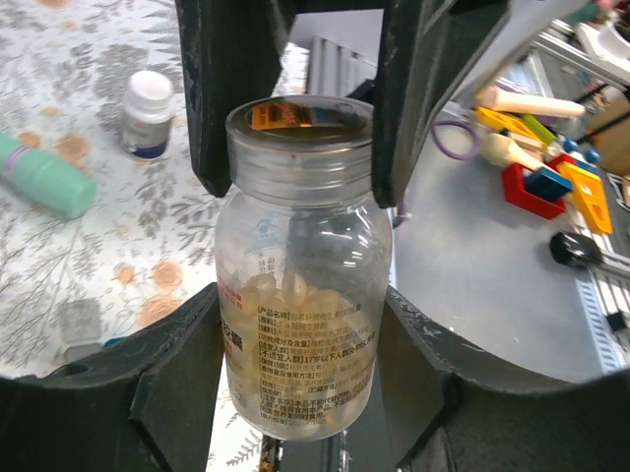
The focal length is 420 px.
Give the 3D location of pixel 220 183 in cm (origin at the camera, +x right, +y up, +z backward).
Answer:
(-2.5, 1.4, -11.0)

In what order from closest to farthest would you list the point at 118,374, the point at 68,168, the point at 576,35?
the point at 118,374 → the point at 68,168 → the point at 576,35

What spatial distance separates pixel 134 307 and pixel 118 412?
1.143 ft

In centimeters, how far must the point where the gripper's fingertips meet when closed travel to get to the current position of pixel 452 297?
43.5

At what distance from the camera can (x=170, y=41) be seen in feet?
1.869

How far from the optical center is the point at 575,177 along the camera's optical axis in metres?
0.733

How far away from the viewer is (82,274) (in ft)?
1.231

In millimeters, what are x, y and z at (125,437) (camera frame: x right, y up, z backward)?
(-29, -31, -64)

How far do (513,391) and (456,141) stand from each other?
0.728 m

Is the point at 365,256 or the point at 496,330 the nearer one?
the point at 365,256

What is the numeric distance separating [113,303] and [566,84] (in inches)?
45.39

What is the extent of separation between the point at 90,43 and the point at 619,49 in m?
1.296

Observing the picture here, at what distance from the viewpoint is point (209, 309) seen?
4.56 inches

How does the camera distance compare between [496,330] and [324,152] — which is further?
[496,330]

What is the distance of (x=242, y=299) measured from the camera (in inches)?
4.25

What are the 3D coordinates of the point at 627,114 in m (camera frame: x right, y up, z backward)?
(1.205, 0.469, -1.648)

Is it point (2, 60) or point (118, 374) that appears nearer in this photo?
point (118, 374)

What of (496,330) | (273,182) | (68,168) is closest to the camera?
(273,182)

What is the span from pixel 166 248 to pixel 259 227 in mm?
347

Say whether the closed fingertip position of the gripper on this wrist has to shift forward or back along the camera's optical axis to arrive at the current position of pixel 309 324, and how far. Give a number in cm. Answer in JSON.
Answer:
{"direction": "back", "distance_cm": 4.3}

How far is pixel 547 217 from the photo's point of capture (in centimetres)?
70.9

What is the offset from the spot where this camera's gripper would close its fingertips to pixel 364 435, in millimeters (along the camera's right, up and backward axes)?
(53, -171, -254)

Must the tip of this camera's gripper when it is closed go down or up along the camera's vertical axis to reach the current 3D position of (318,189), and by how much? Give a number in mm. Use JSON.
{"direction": "up", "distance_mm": 31}

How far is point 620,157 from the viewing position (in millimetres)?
2673

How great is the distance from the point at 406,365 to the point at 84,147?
44.8 cm

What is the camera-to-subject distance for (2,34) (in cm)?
46.6

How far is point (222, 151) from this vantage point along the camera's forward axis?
0.109 metres
